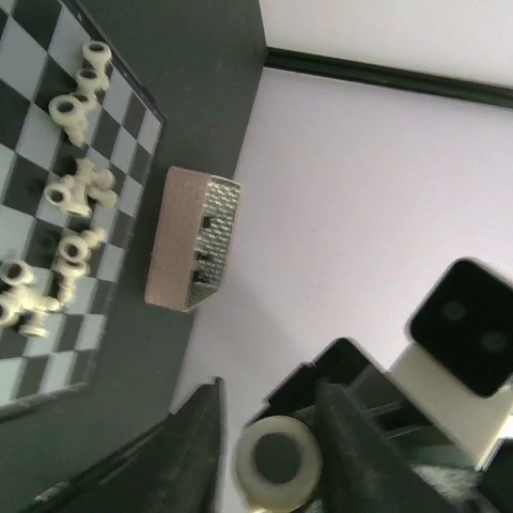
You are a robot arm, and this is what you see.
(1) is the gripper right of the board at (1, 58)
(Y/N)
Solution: Y
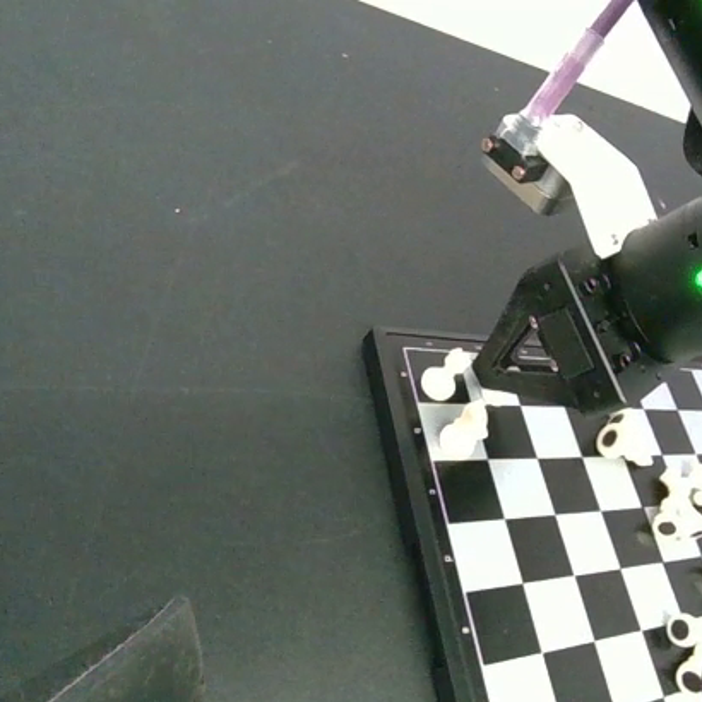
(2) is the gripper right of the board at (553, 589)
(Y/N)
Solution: N
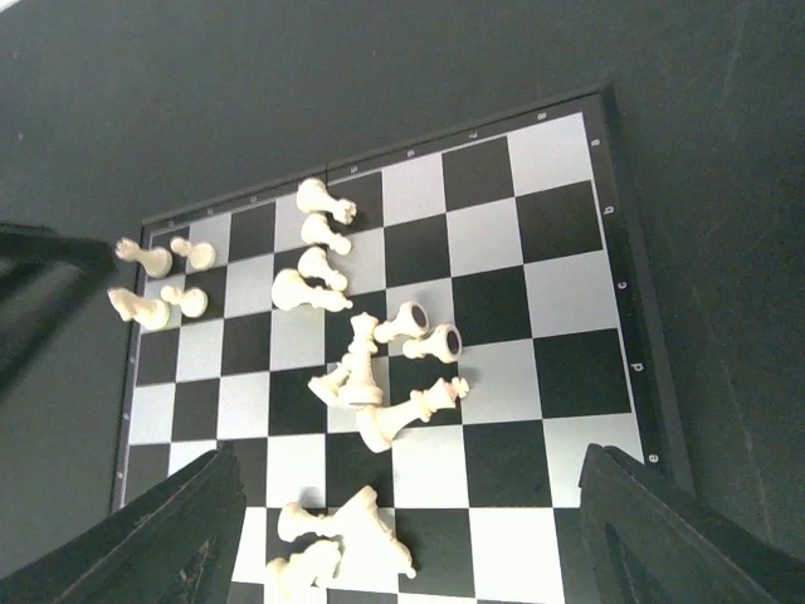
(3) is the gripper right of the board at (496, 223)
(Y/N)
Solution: N
